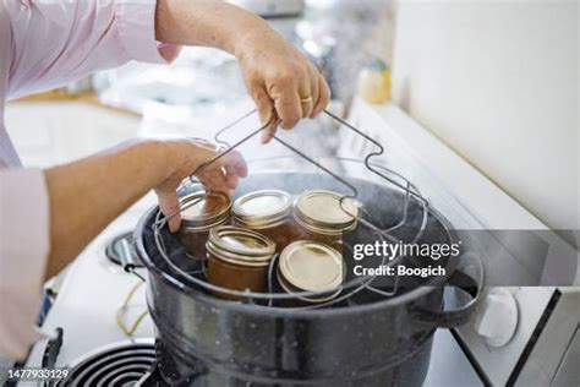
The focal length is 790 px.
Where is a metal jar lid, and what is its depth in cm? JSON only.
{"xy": [240, 246], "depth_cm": 83.1}
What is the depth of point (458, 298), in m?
0.94
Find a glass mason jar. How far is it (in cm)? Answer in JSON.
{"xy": [239, 260], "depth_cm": 80.8}
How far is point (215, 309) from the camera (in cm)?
76.1
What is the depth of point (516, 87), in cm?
103.8
